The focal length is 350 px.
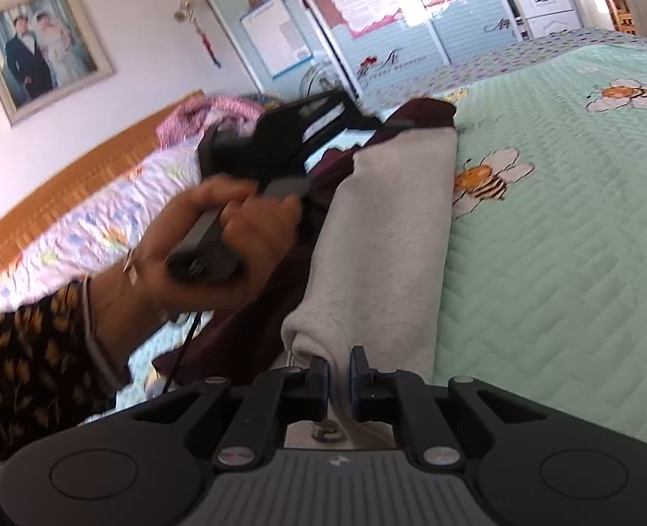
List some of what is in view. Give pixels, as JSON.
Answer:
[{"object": "garment", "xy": [386, 246]}]

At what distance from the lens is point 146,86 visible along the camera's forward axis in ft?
5.690

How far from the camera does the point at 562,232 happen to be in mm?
200

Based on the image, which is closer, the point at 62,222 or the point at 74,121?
the point at 62,222

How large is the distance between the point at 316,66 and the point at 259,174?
2444mm

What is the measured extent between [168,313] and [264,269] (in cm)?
6.6

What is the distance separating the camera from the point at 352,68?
2206mm

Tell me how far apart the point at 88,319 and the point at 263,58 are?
2.760 metres

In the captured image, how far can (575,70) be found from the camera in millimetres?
493

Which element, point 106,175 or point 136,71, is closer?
point 106,175

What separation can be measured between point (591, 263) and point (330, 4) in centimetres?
251.1

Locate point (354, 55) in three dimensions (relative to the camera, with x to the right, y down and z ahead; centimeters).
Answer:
(19.5, -145.5, 213.3)

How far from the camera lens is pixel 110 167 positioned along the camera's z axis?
4.575 ft

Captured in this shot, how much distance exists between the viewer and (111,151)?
1.403m

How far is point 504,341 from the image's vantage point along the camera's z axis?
16.3cm

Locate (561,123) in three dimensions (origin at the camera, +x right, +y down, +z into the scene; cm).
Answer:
(29.2, -17.7, 33.6)

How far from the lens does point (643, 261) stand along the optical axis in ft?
0.461

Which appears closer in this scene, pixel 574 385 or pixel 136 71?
pixel 574 385
